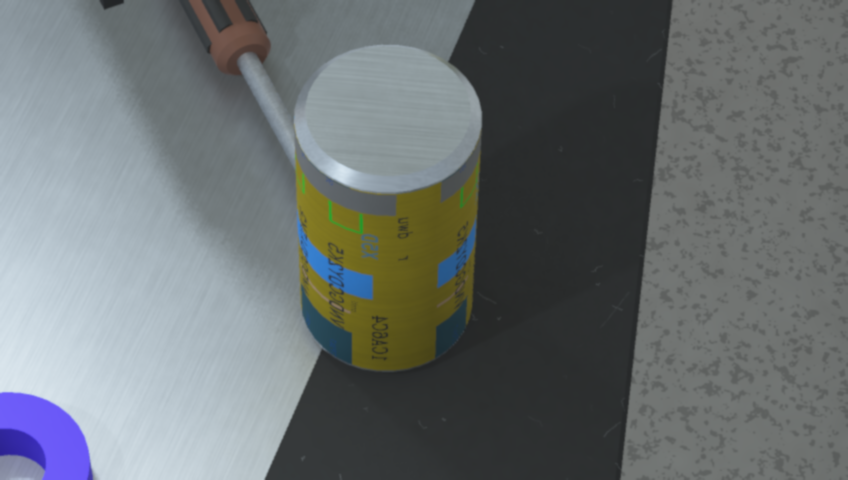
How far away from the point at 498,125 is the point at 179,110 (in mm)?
130

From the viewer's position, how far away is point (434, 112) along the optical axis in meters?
0.950

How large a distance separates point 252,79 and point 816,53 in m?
1.189

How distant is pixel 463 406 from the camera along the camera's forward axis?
1.024 meters

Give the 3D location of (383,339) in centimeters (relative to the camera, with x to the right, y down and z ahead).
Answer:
(-1.5, 3.7, 100.9)

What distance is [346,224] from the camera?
955mm

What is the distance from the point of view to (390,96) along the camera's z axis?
954 millimetres

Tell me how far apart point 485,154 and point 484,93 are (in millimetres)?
31

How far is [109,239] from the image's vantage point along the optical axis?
1.066 metres

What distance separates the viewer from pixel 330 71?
960mm

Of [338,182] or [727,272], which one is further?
[727,272]

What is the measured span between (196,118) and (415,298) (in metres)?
0.159

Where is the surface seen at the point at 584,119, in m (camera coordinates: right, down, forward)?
(0.065, -0.049, 1.105)

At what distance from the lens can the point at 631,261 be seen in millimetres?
1064

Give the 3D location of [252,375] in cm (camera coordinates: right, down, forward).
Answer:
(-6.5, 5.1, 103.0)

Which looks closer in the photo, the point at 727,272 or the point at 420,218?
the point at 420,218

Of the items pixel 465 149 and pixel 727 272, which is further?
pixel 727 272

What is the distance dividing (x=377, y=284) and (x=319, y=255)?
0.078 ft

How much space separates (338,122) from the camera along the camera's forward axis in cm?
94.7

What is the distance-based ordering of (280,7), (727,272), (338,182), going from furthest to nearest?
1. (727,272)
2. (280,7)
3. (338,182)

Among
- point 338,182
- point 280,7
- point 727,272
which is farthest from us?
point 727,272

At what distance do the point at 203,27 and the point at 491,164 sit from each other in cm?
13.1

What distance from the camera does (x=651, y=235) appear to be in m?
2.104
